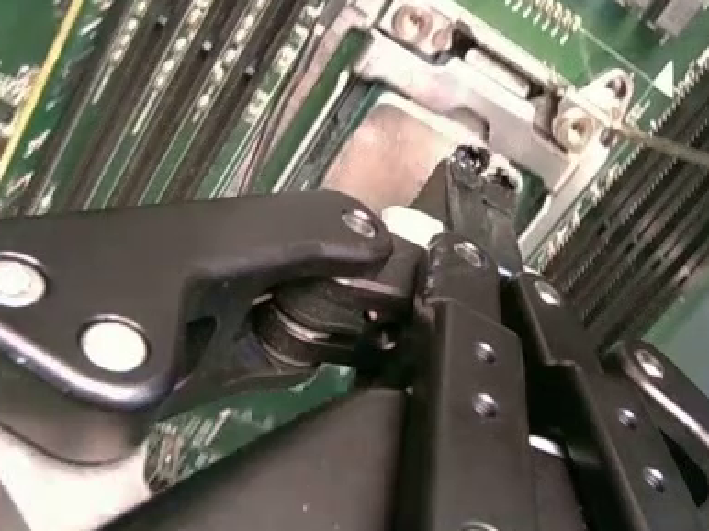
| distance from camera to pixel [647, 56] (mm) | 165 |
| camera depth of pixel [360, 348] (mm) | 115 |
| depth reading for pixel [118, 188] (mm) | 172 |
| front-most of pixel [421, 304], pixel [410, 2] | pixel [421, 304] |
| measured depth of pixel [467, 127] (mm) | 165 |
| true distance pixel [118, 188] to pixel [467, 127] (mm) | 82 |
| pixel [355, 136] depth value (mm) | 164 |
